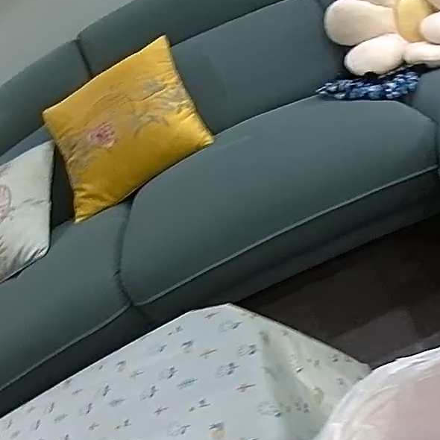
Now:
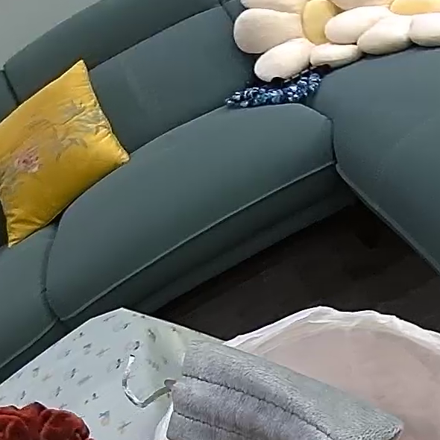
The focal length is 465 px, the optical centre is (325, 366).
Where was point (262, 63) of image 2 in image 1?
[354, 56]
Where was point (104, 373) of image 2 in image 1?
[213, 378]
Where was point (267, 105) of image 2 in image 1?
[364, 100]
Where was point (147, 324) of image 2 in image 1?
[258, 325]
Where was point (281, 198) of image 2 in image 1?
[380, 198]
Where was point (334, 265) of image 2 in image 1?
[420, 270]
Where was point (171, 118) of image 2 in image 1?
[256, 103]
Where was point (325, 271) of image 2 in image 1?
[411, 276]
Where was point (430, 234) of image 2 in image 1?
out of view
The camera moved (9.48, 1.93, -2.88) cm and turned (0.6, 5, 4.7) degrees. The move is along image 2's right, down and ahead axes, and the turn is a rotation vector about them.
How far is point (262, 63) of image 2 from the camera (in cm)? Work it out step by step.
In image 1: (354, 56)
Lens distortion: too large to triangulate
Estimated depth ≈ 110.3 cm
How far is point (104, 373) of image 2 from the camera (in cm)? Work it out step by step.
In image 1: (213, 378)
Lens distortion: too large to triangulate
Estimated depth ≈ 47.3 cm
